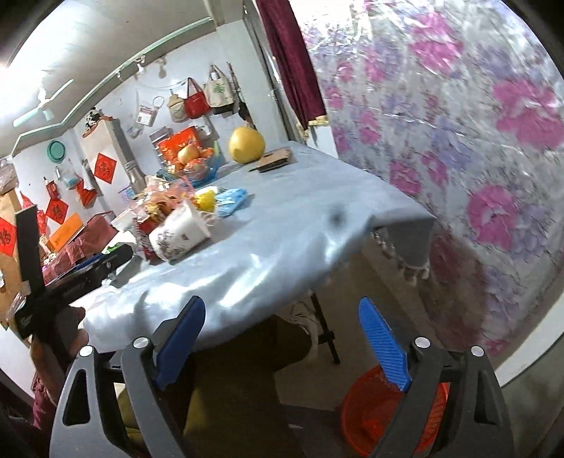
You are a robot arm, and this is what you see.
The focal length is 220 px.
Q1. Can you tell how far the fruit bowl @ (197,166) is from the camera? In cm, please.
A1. Approx. 65.2 centimetres.

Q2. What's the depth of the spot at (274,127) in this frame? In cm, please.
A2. Approx. 228.3 centimetres.

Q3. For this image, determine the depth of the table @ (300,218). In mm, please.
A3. Approx. 268 millimetres.

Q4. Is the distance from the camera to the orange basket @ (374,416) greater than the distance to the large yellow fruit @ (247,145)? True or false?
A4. False.

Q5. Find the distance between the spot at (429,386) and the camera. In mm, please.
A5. Approx. 45 millimetres.

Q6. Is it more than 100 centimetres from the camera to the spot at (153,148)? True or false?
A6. True.

